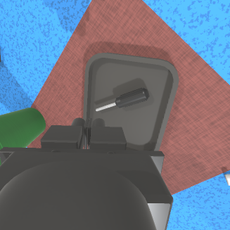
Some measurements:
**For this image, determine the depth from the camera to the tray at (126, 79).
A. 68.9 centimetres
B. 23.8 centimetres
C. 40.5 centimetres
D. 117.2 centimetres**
B.

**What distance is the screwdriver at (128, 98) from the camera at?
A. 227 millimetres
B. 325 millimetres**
A.

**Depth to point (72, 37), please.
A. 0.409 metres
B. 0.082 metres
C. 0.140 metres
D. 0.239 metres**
D.

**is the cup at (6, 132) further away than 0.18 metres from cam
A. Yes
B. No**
A.

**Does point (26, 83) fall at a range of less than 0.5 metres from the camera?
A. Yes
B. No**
A.

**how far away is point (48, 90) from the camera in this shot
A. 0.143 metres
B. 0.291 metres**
B.

